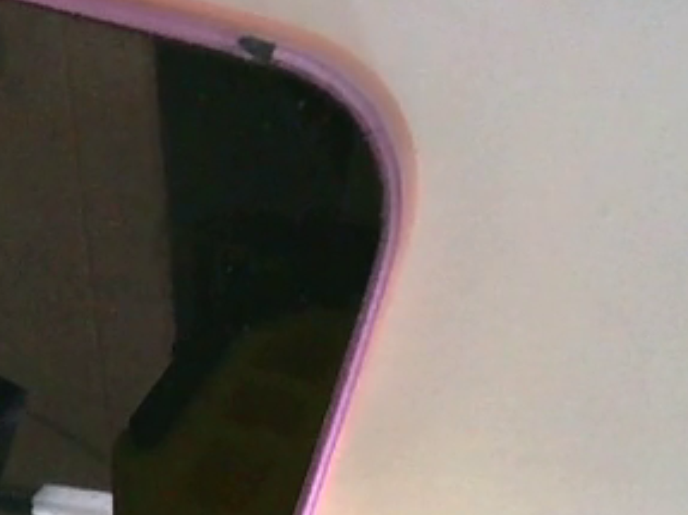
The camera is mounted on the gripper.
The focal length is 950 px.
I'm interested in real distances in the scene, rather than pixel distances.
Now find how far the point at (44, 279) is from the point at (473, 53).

1.8 inches

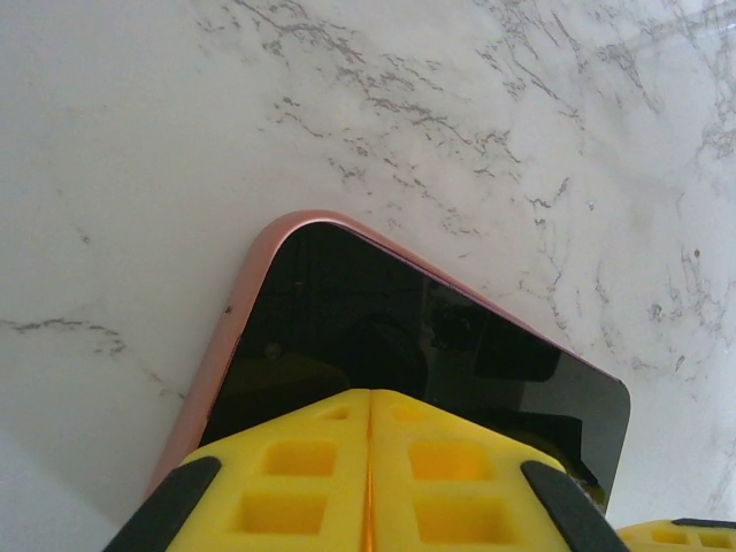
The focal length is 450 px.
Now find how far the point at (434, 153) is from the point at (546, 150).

2.3 inches

